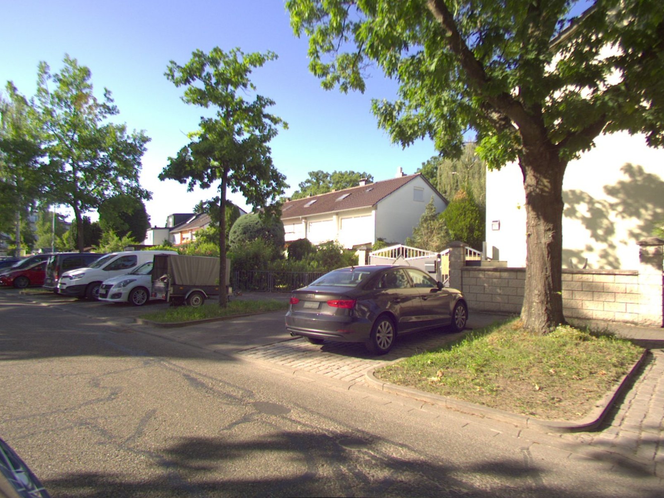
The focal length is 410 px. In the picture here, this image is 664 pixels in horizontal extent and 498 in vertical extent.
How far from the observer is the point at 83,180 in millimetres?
17943

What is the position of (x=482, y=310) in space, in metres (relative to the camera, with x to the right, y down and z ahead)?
(3.89, 1.53, 10.68)

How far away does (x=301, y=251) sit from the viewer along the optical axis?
29693 mm

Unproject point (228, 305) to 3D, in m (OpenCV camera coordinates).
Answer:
(-2.95, 1.57, 11.82)

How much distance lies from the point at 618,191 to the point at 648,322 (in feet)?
13.9

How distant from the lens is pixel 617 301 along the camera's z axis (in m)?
8.85

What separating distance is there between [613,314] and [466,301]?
3253 millimetres

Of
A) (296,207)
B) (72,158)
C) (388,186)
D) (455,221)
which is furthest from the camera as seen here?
(296,207)

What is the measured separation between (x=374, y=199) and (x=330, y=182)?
36363 mm

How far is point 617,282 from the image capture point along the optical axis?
887cm

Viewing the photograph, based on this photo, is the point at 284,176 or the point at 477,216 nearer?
the point at 284,176

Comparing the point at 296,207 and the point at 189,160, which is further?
the point at 296,207

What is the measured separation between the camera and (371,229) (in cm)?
3138

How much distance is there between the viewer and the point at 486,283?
35.3 feet

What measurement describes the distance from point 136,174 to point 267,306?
39.3 ft

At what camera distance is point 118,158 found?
63.0ft

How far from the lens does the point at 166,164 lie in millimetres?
10672

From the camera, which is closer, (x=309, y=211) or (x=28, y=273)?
(x=28, y=273)

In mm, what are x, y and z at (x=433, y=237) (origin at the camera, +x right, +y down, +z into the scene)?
(6540, -742, 26546)

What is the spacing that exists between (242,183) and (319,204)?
28259 mm

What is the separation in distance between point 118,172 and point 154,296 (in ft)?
35.3

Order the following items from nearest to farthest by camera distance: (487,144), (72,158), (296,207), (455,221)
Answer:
1. (487,144)
2. (72,158)
3. (455,221)
4. (296,207)

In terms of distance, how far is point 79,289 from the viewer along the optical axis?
14.6 meters
